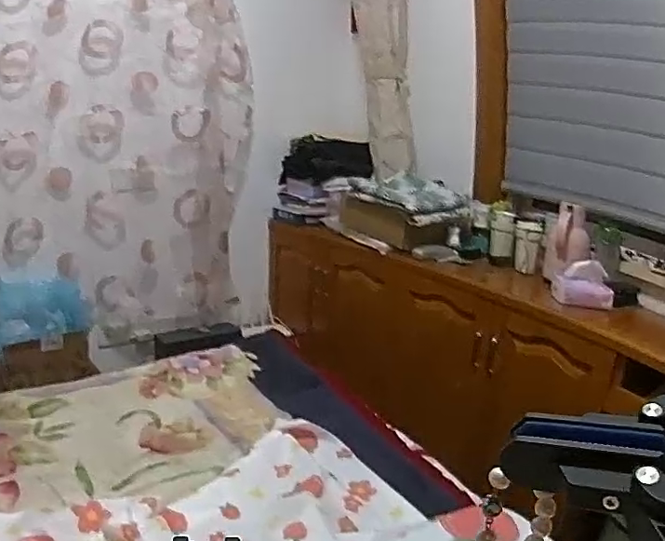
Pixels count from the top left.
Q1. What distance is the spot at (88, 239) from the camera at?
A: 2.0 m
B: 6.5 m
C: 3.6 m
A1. A

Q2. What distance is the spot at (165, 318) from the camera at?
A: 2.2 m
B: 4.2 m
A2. A

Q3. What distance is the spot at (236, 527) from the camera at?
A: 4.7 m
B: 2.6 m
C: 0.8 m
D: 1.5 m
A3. C

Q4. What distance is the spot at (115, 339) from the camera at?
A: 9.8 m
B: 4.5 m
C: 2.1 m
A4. C

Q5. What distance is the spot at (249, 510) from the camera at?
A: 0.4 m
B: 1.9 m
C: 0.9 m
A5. C

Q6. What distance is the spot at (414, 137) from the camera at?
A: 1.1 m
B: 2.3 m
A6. B

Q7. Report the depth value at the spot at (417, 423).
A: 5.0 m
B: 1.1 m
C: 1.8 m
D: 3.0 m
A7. C

